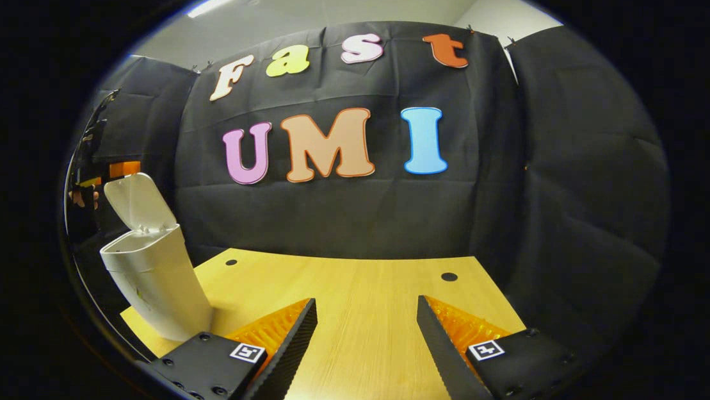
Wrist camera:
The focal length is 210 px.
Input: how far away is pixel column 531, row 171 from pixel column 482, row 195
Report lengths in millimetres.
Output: 275 mm.
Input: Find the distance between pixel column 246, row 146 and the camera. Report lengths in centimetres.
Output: 84.3 cm.
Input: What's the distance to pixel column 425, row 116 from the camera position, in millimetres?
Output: 720 mm.
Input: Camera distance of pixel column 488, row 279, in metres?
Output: 0.514 m.
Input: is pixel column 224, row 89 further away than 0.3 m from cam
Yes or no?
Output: Yes.
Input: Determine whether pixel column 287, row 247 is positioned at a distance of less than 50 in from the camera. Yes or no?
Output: Yes.
